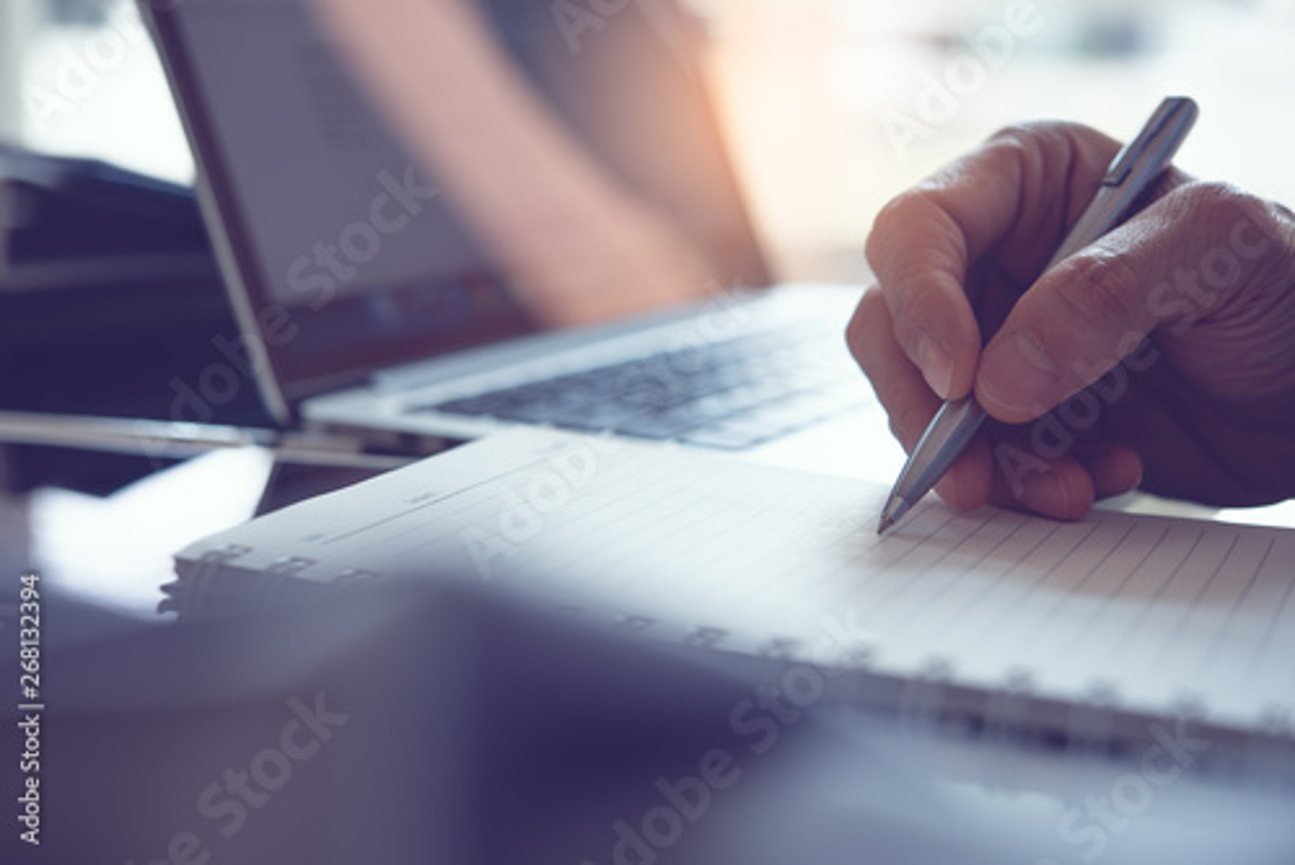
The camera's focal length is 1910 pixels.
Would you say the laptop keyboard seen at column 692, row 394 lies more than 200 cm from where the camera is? nope
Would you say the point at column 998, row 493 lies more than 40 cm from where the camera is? yep
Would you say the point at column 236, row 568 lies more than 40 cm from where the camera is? yep
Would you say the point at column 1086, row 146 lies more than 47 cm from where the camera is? yep
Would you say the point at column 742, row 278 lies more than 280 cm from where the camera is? nope
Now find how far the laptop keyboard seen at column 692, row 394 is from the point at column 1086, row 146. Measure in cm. 23.5
